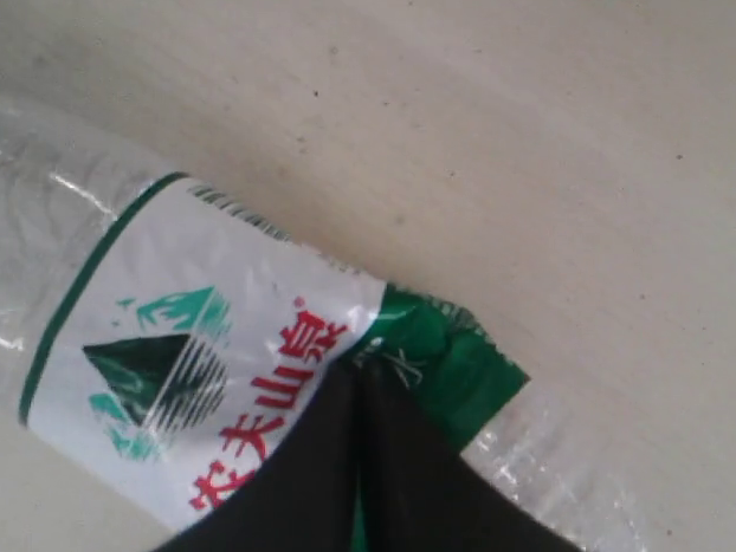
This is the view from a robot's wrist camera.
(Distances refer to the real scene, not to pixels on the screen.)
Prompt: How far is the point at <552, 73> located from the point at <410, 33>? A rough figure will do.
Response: About 3 centimetres

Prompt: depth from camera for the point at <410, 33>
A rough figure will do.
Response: About 13 centimetres

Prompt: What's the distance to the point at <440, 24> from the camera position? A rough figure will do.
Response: About 13 centimetres

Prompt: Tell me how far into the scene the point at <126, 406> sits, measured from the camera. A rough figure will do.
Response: About 12 centimetres

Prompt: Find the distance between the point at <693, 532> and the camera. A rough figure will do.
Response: About 13 centimetres

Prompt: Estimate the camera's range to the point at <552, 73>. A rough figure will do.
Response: About 13 centimetres

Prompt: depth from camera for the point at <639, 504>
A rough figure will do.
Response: About 13 centimetres

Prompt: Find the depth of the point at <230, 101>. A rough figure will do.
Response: About 14 centimetres

